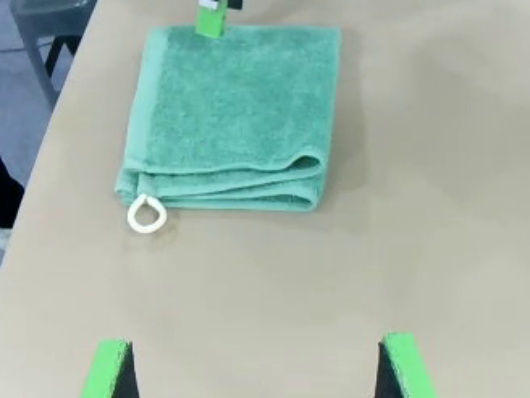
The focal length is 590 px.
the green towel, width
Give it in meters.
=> I'd put it at 0.169 m.
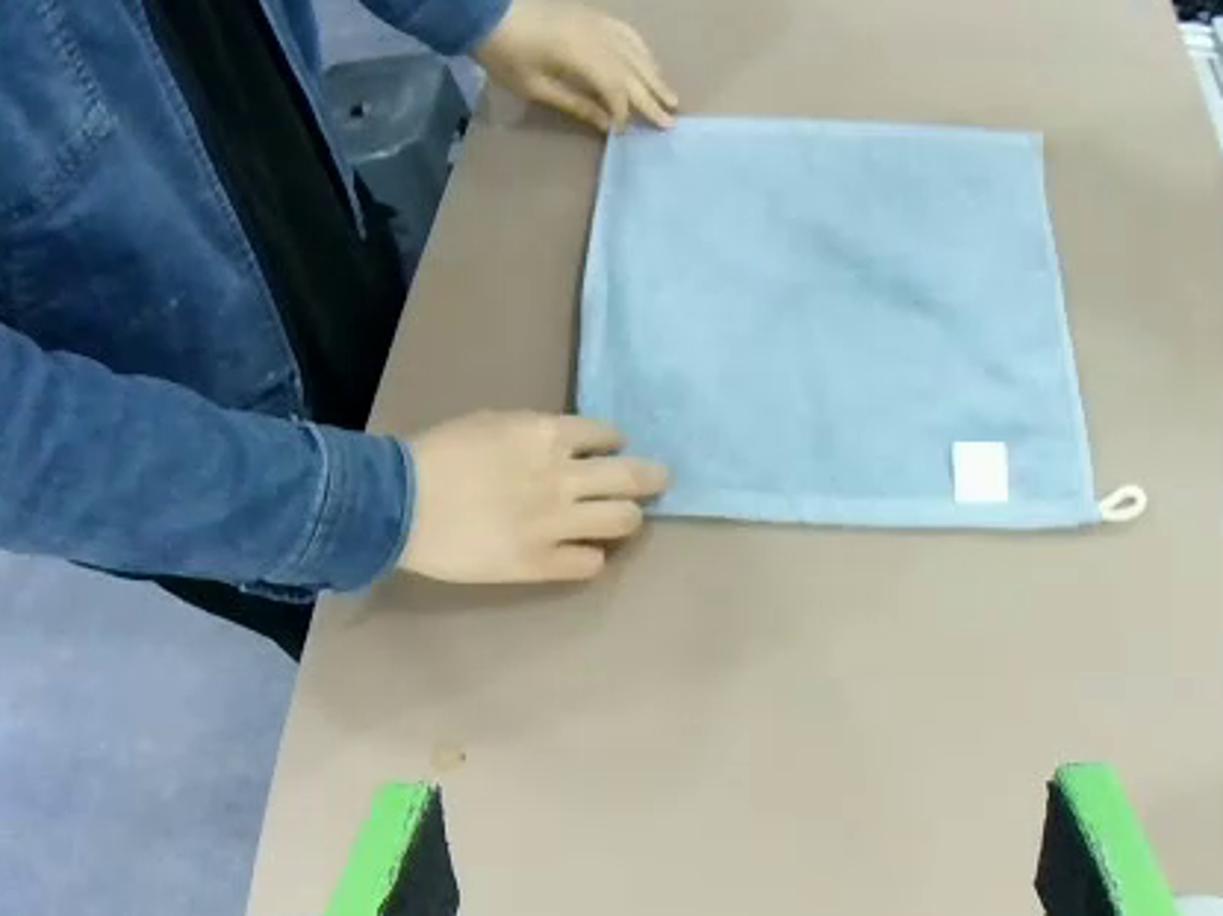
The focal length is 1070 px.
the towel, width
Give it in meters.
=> I'd put it at 0.313 m.
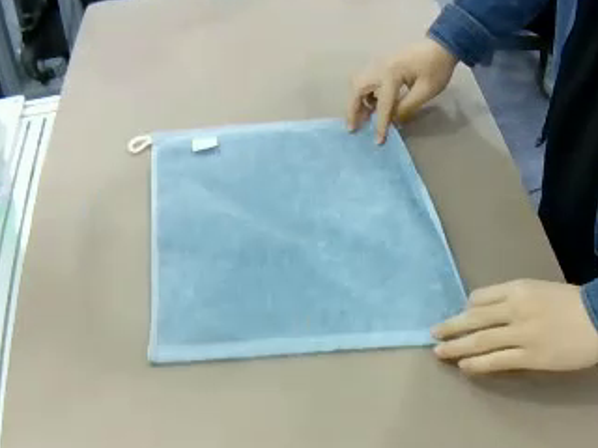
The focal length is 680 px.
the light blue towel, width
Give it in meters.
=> I'd put it at 0.320 m.
